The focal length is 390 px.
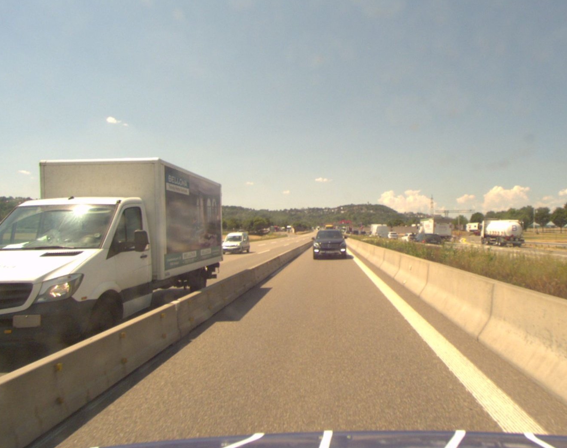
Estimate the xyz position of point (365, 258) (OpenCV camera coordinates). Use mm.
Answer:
(4667, 1954, 21566)

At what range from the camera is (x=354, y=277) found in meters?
13.7

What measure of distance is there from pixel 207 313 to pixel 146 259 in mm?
1620

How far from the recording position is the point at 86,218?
662 cm

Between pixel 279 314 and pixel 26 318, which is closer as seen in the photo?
pixel 26 318

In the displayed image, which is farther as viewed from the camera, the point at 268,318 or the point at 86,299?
the point at 268,318

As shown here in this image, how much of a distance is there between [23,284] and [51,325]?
2.16 feet

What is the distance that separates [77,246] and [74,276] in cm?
231

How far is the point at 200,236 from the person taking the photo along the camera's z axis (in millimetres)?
9705

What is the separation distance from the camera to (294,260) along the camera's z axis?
23.2 m

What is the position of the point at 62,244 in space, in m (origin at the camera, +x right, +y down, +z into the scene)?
(-3.85, 0.38, 7.41)

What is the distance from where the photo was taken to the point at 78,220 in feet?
21.3

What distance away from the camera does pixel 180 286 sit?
991 cm

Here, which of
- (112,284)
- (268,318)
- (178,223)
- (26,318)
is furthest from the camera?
(178,223)

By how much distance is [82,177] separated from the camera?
7.76 m

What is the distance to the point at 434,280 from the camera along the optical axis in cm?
775

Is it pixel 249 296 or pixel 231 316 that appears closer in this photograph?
pixel 231 316

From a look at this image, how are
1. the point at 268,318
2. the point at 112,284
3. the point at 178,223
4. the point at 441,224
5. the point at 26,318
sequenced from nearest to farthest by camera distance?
the point at 26,318
the point at 112,284
the point at 268,318
the point at 178,223
the point at 441,224

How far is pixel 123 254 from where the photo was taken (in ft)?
21.0

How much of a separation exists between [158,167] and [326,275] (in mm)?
8766

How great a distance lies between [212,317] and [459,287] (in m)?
4.54

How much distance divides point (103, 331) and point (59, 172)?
11.7 feet

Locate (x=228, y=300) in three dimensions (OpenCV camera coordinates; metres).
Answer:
(-1.19, 1.72, 8.94)
